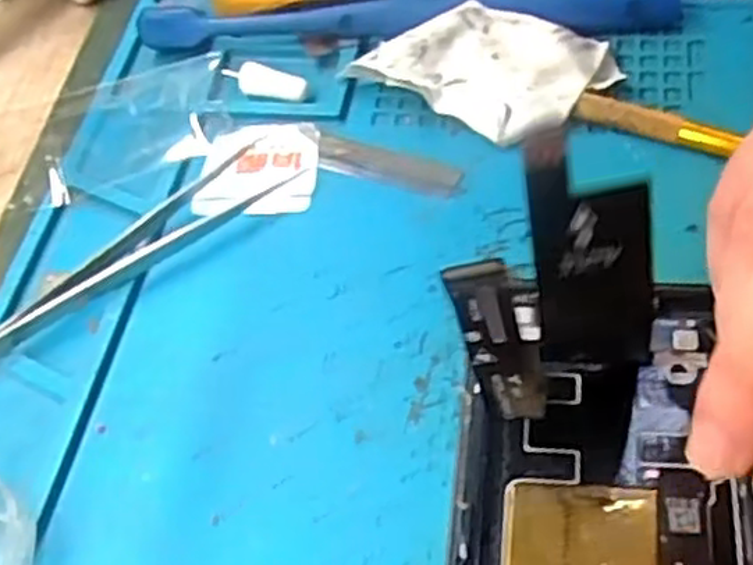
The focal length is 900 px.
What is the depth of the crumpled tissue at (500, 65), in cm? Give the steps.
Opposite edges: (346, 73), (622, 80)
Physical span: about 9.0 cm
Apparent span = sqrt((622 - 346)^2 + (80 - 73)^2) = 276 px
Distance = focal length * physical span / apparent span = 900 * 9.0 / 276 = 29.3 cm
